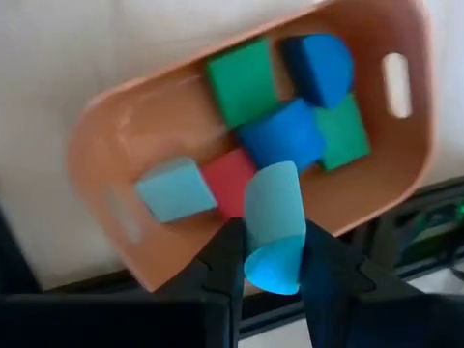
- Find the distance between the blue block near x=316, y=53 and the camera. Reply in plain English.
- Seen from the camera, the blue block near x=316, y=53 lies at a depth of 0.152 m.
- Find the distance between the red block near x=228, y=172 and the camera. Reply in plain English.
- Seen from the camera, the red block near x=228, y=172 lies at a depth of 0.171 m.
- Find the distance between the green block near x=241, y=73 and the camera. Reply in plain English.
- Seen from the camera, the green block near x=241, y=73 lies at a depth of 0.152 m.
- Find the distance between the orange bin near x=151, y=122 and the camera. Reply in plain English.
- Seen from the camera, the orange bin near x=151, y=122 lies at a depth of 0.171 m.
- Measure the width of the green block near x=241, y=73 from the image. Reply in plain English.
- For the green block near x=241, y=73, the width is 0.030 m.
- How far should the jaws open to grab the blue block near x=316, y=53? Reply in plain English.
- For the blue block near x=316, y=53, the width is 0.031 m.
